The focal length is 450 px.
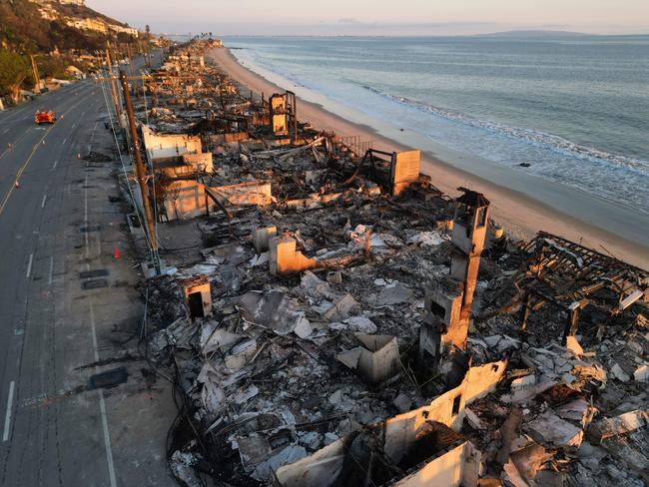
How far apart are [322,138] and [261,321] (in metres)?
24.1

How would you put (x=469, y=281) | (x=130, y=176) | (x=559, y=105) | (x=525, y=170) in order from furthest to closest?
(x=559, y=105)
(x=525, y=170)
(x=130, y=176)
(x=469, y=281)

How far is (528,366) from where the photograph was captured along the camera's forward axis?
1269cm

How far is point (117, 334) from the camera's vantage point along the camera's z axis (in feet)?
47.3

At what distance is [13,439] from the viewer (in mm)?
10562

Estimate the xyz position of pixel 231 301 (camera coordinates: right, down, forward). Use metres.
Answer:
(-3.25, 2.03, 15.73)

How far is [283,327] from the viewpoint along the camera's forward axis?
46.3 ft

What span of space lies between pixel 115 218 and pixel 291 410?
653 inches

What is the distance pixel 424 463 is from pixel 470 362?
12.2 ft

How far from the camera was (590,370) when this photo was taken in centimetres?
1241

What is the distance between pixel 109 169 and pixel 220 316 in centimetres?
2251

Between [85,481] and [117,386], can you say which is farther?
[117,386]

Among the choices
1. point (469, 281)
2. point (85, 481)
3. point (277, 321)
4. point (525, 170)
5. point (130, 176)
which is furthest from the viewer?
point (525, 170)

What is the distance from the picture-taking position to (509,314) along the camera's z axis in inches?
622

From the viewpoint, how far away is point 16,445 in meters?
10.4

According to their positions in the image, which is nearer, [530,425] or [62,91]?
[530,425]

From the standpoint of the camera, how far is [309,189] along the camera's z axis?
2777 cm

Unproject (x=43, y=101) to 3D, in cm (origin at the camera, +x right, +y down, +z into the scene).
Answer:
(-3794, -1921, 6097)

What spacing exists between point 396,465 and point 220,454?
3.95 metres

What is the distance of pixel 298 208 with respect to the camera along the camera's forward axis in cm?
2478

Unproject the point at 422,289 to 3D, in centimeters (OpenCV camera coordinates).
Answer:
(377, 178, 1731)

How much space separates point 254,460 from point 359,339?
4110 millimetres

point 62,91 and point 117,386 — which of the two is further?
point 62,91
